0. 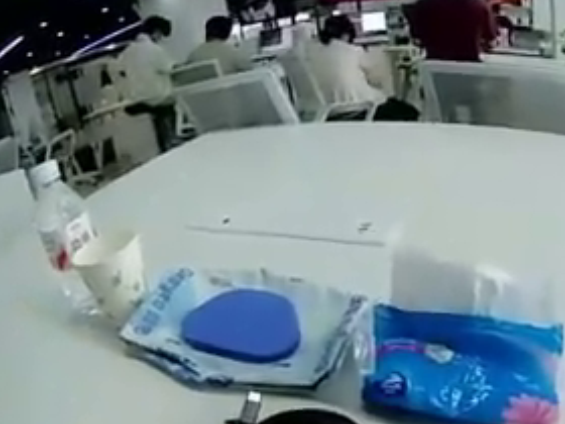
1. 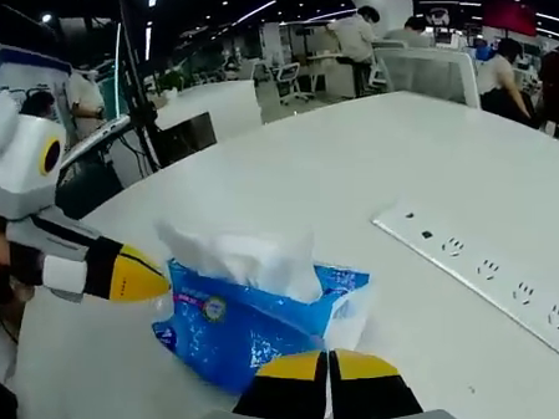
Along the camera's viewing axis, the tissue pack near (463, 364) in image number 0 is twenty-five centimetres out.
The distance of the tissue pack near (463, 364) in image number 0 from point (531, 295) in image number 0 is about seven centimetres.
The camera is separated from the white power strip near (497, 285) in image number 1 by seventeen centimetres.
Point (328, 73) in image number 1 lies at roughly four hundred three centimetres from the camera.
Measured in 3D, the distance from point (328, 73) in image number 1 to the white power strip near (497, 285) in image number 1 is four hundred fifty-eight centimetres.
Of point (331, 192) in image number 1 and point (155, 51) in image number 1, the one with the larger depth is point (155, 51) in image number 1.
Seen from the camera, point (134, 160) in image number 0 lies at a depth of four hundred fifty-eight centimetres.
